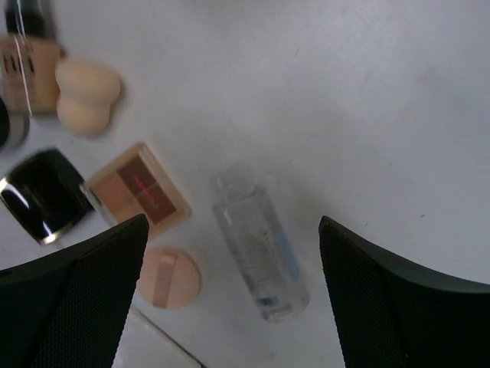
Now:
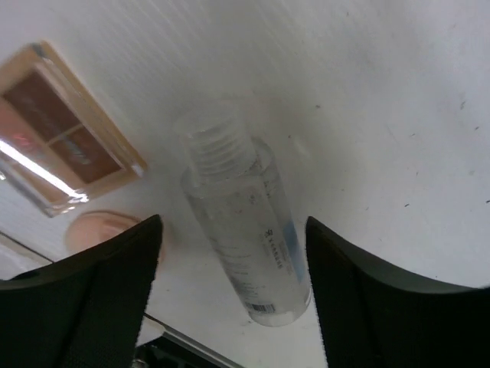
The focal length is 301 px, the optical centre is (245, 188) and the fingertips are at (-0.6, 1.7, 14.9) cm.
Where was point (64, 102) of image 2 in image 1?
[150, 172]
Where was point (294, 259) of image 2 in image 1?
[287, 258]
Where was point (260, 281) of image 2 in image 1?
[265, 274]
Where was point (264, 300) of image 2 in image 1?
[270, 293]
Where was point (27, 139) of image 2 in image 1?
[125, 196]
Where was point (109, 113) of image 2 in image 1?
[173, 180]
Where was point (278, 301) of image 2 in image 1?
[279, 294]
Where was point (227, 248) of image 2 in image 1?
[240, 247]
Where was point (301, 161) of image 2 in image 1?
[287, 198]
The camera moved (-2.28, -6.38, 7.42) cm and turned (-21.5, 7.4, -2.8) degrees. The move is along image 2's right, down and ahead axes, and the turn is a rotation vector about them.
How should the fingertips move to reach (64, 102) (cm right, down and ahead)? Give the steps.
Same point in image 1: (150, 172)
Lens distortion: small
With the camera's turn undone = (150, 172) rotated by (21.5, -7.4, 2.8) degrees = (96, 39)
Shift in y = 39 - 102 = -63 px
Pixels from centre = 39 - 188 = -149 px
Depth = (focal length × move down - pixels from centre × move ahead) / shift = (301 × (-6.38) - (-149) × 7.42) / (-63) = (-1920.38 - (-1105.58)) / (-63) = -814.8 / (-63) = 12.9 cm
Right of the camera = (x - centre x) × depth / focal length = (64 - 245) × 12.9 / 301 = -7.8 cm
Down from the camera = (y - centre y) × depth / focal length = (102 - 188) × 12.9 / 301 = -3.7 cm
From the fingertips = (right, down, depth) - fingertips = (-7.8, -3.7, 12.9) - (-0.6, 1.7, 14.9) = (-7.2, -5.4, -2.0) cm
Is that point where the fingertips would close? no
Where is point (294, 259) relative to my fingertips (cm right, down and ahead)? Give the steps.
Same point in image 1: (287, 258)
Lens distortion: small
With the camera's turn undone = (287, 258) rotated by (21.5, -7.4, 2.8) degrees = (246, 144)
Shift in y = 144 - 259 = -115 px
Pixels from centre = 144 - 188 = -44 px
Depth = (focal length × move down - pixels from centre × move ahead) / shift = (301 × (-6.38) - (-44) × 7.42) / (-115) = (-1920.38 - (-326.48)) / (-115) = -1593.9 / (-115) = 13.9 cm
Right of the camera = (x - centre x) × depth / focal length = (294 - 245) × 13.9 / 301 = 2.3 cm
Down from the camera = (y - centre y) × depth / focal length = (259 - 188) × 13.9 / 301 = 3.3 cm
From the fingertips = (right, down, depth) - fingertips = (2.3, 3.3, 13.9) - (-0.6, 1.7, 14.9) = (2.9, 1.6, -1.0) cm
Is that point where the fingertips would close? maybe
